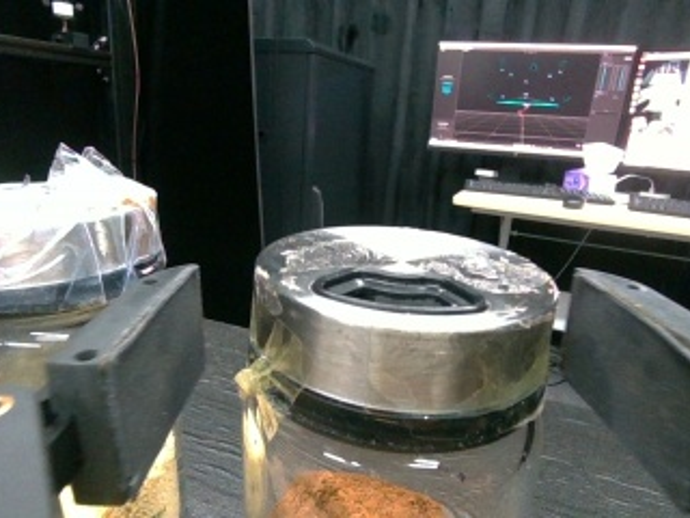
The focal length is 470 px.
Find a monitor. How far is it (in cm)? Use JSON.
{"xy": [529, 98], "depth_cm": 151.0}
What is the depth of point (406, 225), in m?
2.024
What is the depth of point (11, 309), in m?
0.096
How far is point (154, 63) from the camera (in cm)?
129.0
